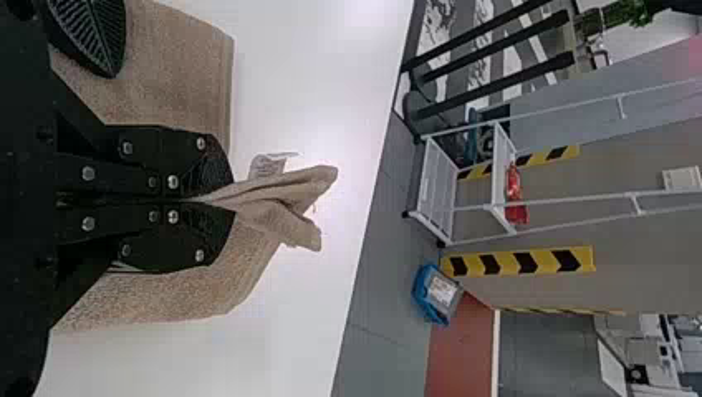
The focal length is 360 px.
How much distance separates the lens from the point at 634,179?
167.9cm

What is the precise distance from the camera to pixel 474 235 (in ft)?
6.76

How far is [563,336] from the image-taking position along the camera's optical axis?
396.4 cm

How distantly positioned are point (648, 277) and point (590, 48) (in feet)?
30.45

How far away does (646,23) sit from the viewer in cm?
805.9

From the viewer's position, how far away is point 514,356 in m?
2.85

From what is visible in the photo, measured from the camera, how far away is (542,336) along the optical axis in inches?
134.70

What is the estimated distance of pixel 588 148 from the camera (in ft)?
6.24

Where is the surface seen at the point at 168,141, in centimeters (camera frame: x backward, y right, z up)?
(-16.2, -8.6, 2.5)

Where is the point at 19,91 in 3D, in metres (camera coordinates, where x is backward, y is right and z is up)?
(-0.101, -0.095, 0.030)

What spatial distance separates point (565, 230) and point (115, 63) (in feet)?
6.38

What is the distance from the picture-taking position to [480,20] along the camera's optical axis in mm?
3638

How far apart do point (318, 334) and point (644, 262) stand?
1730 mm

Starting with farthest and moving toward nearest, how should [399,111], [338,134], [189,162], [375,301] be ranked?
[399,111]
[375,301]
[338,134]
[189,162]

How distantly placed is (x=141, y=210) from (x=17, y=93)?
0.06 metres

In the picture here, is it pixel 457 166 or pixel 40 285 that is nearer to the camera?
pixel 40 285

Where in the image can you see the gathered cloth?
(285, 202)

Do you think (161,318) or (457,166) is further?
(457,166)
